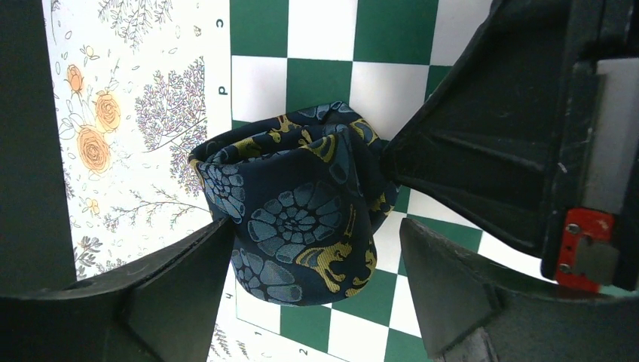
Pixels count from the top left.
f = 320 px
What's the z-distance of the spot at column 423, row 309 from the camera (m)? Approximately 0.114 m.
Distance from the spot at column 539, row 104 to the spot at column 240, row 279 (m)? Approximately 0.129 m.
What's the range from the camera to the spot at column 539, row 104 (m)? Approximately 0.086 m.
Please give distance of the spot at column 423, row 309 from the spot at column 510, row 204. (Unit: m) Approximately 0.046 m.
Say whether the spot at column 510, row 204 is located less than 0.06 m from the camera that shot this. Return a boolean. False
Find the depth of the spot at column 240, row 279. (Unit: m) Approximately 0.145 m.
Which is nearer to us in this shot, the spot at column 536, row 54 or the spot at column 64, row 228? The spot at column 536, row 54.
